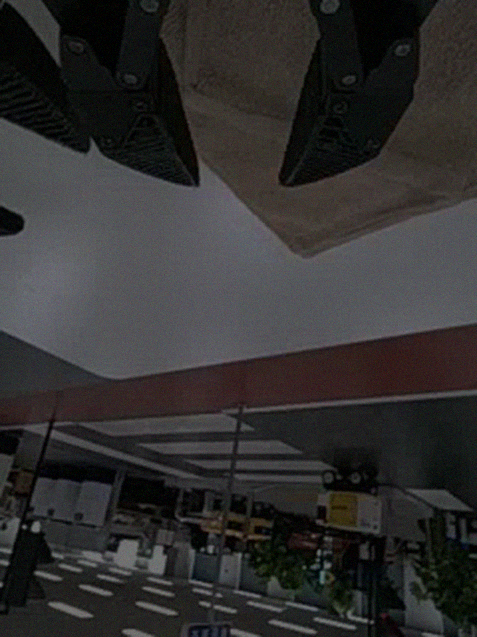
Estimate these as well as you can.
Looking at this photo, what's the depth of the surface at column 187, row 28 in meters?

roughly 0.23 m

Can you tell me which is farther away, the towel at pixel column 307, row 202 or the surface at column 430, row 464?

the surface at column 430, row 464

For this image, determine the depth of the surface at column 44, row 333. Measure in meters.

roughly 0.64 m

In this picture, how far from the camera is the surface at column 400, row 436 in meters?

roughly 3.80 m

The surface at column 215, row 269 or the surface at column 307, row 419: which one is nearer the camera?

the surface at column 215, row 269

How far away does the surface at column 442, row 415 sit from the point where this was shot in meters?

roughly 3.17 m

